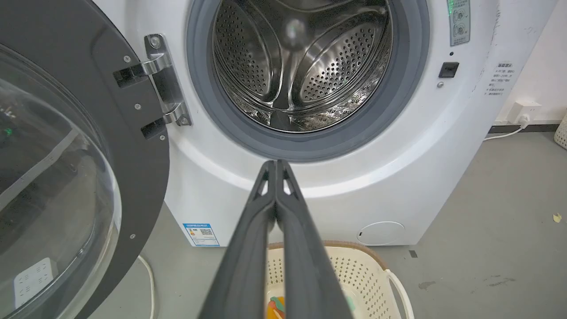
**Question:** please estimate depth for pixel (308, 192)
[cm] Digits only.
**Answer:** 46.1

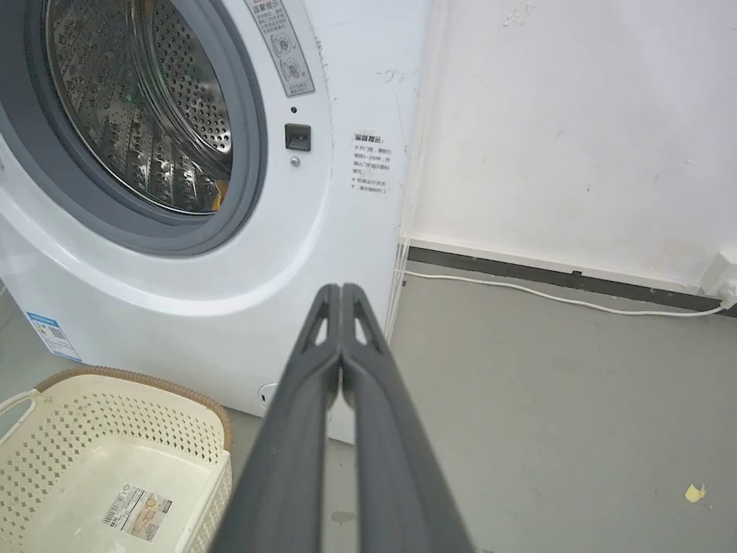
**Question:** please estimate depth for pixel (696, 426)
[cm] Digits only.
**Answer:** 69.0

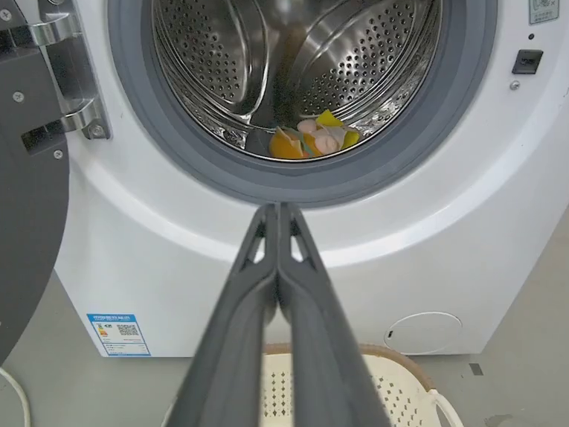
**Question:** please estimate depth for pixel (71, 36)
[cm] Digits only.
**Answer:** 32.9

